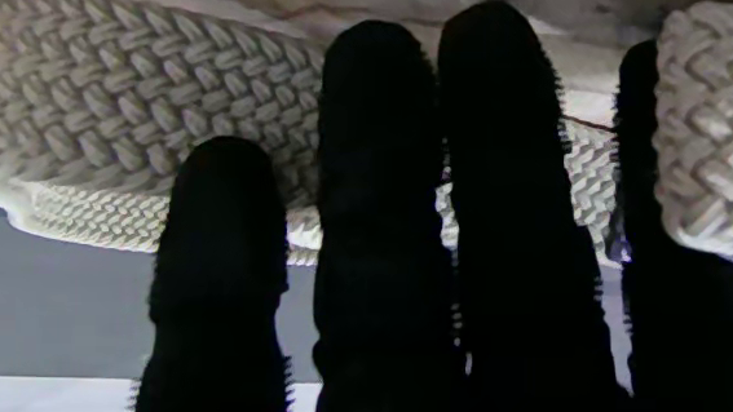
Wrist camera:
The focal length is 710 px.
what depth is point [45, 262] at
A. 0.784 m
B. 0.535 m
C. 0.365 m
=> C
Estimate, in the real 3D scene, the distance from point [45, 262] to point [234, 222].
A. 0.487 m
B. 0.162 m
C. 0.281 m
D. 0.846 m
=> C
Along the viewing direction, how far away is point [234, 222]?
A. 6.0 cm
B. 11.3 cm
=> B
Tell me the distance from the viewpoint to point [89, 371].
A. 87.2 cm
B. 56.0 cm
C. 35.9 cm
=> C
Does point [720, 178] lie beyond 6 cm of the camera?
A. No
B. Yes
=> B
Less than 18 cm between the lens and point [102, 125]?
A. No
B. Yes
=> B
